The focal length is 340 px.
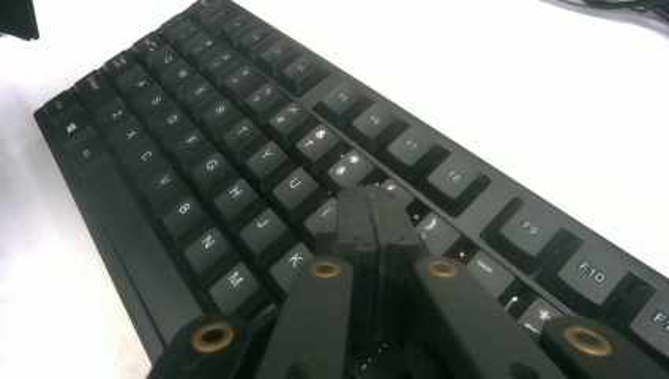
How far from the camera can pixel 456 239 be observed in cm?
10.6

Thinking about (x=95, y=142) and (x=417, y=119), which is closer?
(x=417, y=119)

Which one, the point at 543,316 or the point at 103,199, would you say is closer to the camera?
the point at 543,316

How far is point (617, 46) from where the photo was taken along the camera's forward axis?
0.533ft

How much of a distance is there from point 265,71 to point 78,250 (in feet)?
0.393

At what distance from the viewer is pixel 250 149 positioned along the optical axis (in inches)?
5.60

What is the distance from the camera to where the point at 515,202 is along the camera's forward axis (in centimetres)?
11.0

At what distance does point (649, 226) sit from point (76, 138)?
0.802 ft

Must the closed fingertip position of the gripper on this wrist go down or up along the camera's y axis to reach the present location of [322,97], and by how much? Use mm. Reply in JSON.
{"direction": "up", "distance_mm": 47}

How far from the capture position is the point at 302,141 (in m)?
0.136

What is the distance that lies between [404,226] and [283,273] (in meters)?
0.049

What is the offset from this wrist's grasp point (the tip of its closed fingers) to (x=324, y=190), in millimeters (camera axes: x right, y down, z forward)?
(-12, -6, 14)

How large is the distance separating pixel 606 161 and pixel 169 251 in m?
0.172

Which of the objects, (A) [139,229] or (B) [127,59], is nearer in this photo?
(A) [139,229]

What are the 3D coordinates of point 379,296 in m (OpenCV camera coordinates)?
(0.010, 0.024, 0.077)

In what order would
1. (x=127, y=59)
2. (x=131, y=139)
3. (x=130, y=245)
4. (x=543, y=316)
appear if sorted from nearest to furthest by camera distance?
(x=543, y=316), (x=130, y=245), (x=131, y=139), (x=127, y=59)

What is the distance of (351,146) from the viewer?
0.134 m

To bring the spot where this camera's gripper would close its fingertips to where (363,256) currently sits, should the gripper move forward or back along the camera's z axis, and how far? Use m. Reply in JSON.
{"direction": "back", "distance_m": 0.038}

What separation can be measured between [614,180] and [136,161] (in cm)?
19.5

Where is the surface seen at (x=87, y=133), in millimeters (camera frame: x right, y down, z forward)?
(-120, -27, 166)

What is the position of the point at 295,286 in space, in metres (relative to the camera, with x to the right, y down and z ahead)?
(-0.007, 0.018, 0.063)

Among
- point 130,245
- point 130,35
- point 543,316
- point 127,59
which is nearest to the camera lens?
point 543,316

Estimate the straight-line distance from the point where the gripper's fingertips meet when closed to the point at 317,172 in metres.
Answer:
0.027

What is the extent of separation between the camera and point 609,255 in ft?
0.316

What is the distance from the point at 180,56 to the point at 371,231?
0.522 ft

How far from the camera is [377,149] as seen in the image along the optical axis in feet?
0.432

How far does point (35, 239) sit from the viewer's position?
0.163m
